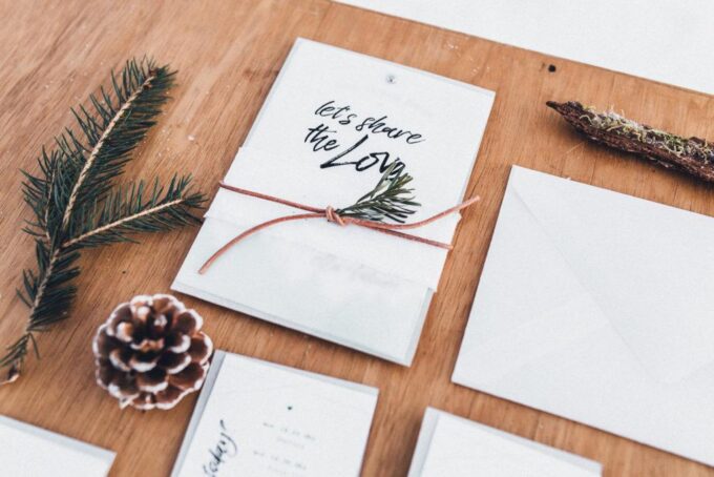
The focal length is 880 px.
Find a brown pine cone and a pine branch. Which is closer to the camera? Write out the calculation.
Brown pine cone: at (151, 352), depth ~ 43.6 cm
Pine branch: at (138, 213), depth ~ 49.5 cm
Depths: 43.6 < 49.5
Closer to the camera: brown pine cone
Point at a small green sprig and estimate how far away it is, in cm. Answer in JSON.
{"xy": [385, 200], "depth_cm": 48.7}
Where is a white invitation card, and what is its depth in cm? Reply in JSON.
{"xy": [336, 168], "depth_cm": 51.2}
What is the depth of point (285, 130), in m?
0.527
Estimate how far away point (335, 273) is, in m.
0.486
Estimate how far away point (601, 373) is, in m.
0.463
